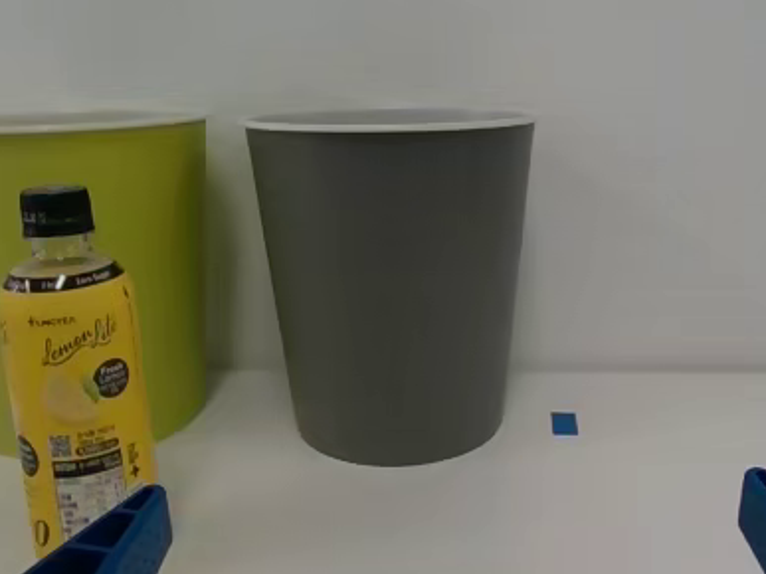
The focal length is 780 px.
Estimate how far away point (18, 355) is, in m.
0.360
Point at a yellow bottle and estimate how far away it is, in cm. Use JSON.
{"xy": [72, 402], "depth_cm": 36.9}
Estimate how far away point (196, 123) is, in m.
0.548
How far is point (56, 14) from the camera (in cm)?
61.5
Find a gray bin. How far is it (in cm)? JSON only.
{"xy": [392, 295], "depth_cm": 48.9}
